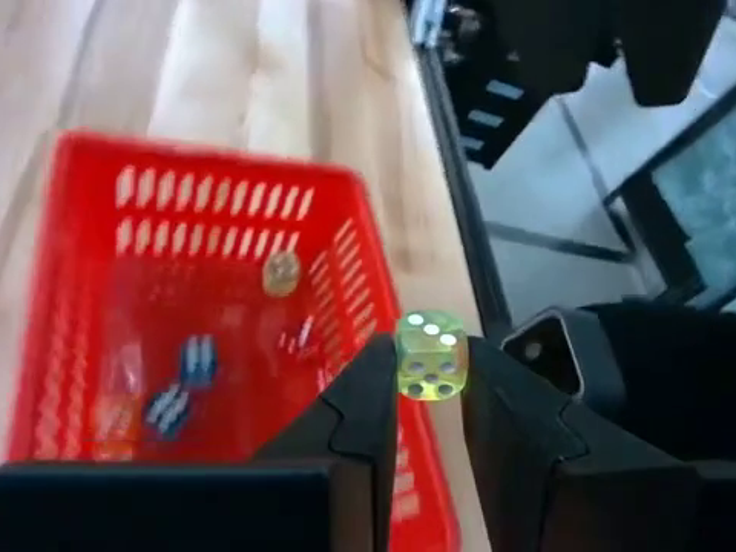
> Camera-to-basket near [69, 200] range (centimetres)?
~16.7 centimetres.
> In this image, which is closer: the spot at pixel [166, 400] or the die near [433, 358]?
The die near [433, 358].
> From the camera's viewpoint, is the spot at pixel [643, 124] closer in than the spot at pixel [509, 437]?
No.
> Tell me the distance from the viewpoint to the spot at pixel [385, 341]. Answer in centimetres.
~10.3 centimetres.
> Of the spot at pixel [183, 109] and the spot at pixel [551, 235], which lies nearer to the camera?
The spot at pixel [183, 109].
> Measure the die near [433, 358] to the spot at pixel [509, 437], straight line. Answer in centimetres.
~3.0 centimetres.
